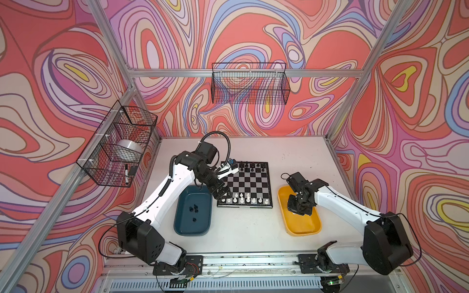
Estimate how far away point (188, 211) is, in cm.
89.6
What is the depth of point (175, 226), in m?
0.793
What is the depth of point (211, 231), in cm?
84.5
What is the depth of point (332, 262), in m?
0.636
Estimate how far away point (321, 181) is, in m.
0.639
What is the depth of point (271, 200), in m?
0.925
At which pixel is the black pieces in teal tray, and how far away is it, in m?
(196, 209), 0.892 m
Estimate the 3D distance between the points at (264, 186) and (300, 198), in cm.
30.1
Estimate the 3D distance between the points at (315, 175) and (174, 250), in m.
0.831
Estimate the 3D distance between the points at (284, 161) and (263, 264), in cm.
59.2
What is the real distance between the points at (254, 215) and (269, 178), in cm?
23.0
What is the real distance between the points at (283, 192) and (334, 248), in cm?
33.0
